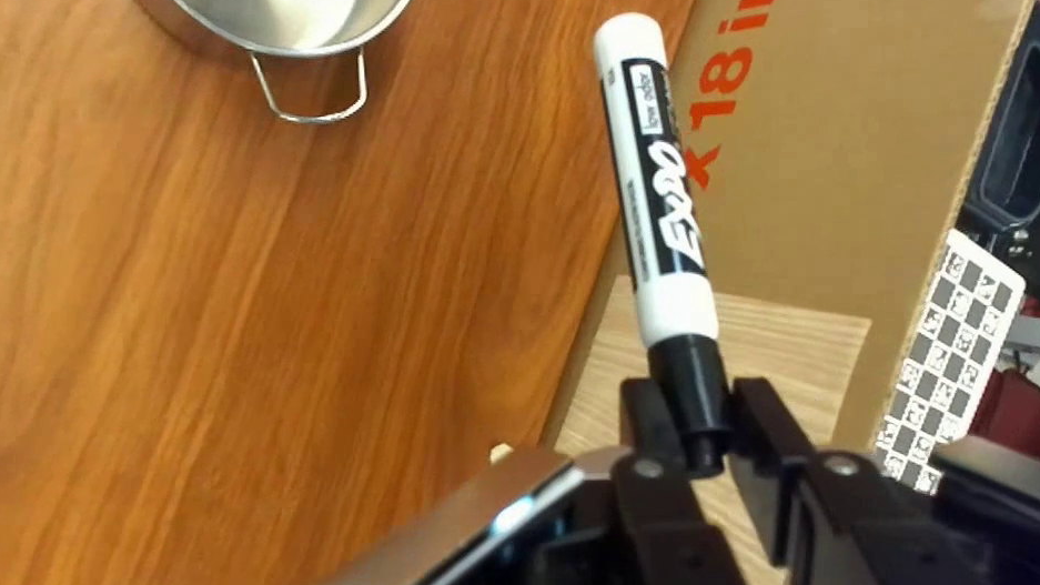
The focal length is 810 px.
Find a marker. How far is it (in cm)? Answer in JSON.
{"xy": [677, 314], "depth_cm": 17.2}
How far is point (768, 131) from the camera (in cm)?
32.7
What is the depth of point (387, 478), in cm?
35.4
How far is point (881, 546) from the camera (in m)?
0.100
